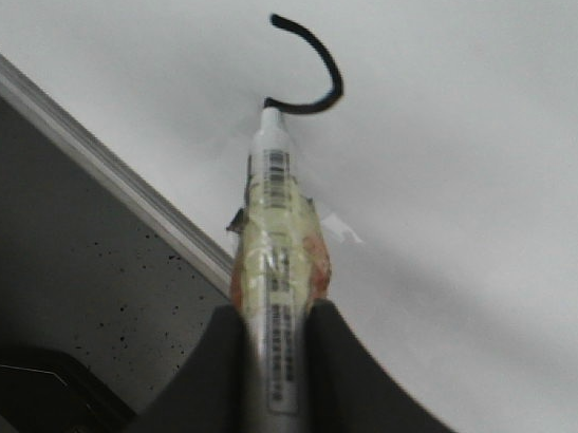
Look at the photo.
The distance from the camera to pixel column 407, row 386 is 20 centimeters.
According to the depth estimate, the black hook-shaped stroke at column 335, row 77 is 15 centimeters from the camera.
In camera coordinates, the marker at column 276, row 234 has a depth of 11 centimeters.
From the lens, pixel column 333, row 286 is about 20 centimeters away.
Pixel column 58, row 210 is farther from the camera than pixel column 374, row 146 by 90 centimeters.
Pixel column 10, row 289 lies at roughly 102 centimeters from the camera.
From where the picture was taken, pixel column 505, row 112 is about 13 centimeters away.
